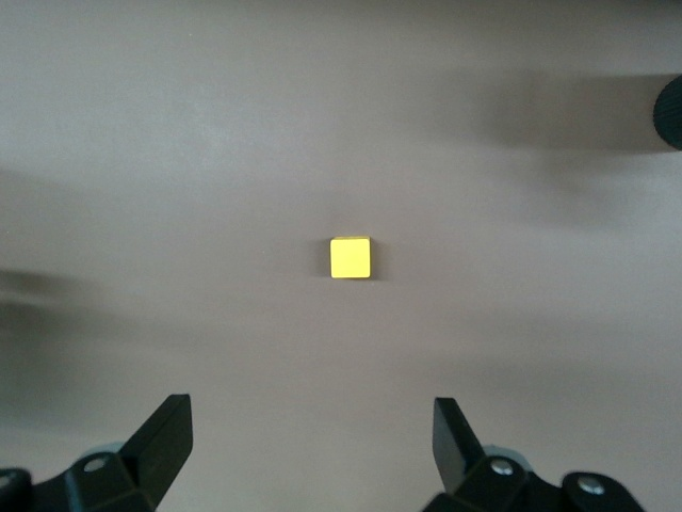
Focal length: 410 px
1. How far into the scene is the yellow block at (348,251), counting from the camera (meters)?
That's 0.531m.
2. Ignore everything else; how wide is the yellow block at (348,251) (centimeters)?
Probably around 5.1cm.
